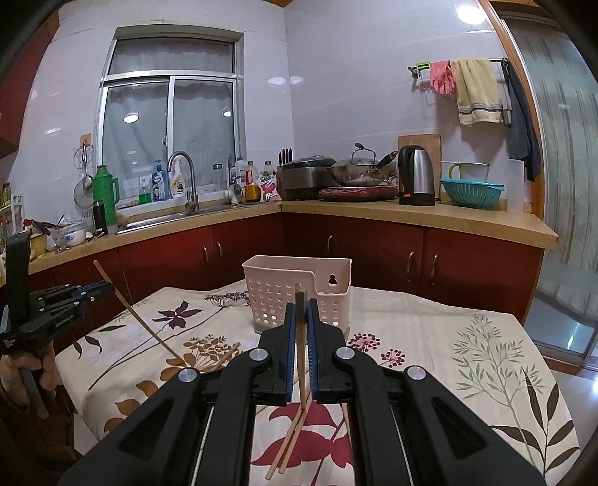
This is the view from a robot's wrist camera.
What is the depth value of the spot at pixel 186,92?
I'd estimate 129.9cm.
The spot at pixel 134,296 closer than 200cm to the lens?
Yes
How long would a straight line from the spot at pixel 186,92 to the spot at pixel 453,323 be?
Looks like 205.2cm.
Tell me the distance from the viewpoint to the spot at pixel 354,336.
It's 40.7cm away.
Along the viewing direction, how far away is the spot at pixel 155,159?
Roughly 128.8cm from the viewpoint.
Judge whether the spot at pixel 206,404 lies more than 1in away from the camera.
Yes
